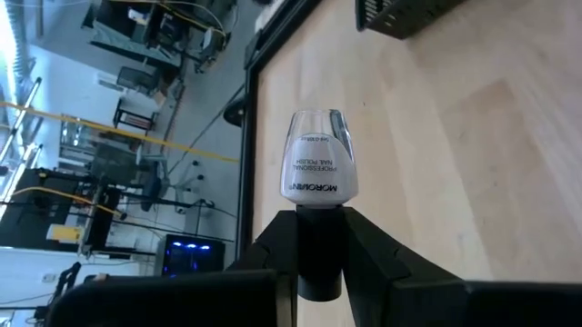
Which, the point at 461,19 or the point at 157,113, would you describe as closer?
the point at 461,19

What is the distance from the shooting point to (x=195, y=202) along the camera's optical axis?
3135 mm

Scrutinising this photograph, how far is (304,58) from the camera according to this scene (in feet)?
1.45

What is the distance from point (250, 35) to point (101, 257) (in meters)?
2.66

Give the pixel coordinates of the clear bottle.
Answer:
(316, 163)

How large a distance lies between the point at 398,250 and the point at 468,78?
8.15 inches

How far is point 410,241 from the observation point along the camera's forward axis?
230mm

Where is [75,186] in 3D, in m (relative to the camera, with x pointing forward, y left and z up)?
(2.332, 1.739, -0.161)

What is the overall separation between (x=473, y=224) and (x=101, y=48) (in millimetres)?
5439

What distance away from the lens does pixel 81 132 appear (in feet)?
12.17

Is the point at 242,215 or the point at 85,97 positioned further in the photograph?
the point at 85,97

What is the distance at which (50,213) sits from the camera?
7.306ft

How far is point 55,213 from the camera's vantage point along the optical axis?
88.25 inches

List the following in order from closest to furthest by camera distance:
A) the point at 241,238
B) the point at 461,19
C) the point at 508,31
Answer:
the point at 508,31 → the point at 461,19 → the point at 241,238

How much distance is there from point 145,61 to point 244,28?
2126mm

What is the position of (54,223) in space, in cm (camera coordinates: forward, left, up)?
(222.6, 182.8, -43.8)

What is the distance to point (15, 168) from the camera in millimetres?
3471

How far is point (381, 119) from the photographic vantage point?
0.29 m
